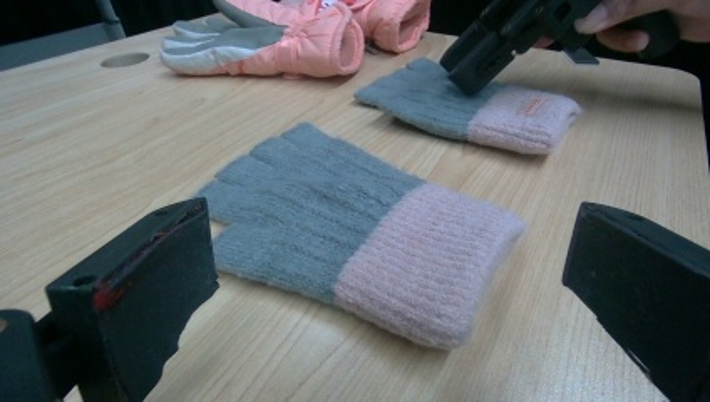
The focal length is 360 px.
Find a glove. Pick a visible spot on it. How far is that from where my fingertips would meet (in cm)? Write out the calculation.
Where the fingertips would meet: pixel (386, 225), depth ≈ 11.4 cm
Glove: pixel (516, 119), depth ≈ 23.5 cm
Forward = object depth − fingertip depth = 23.5 − 11.4 = 12.1 cm
Right of the fingertips ≈ 9.5 cm
Down from the fingertips ≈ -6.1 cm
Straight-line distance = √(forward² + right² + down²) = √(12.1² + 9.5² + (-6.1)²) = 16.5 cm
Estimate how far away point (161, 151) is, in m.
0.248
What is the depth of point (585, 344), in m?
0.133
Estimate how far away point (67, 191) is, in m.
0.215
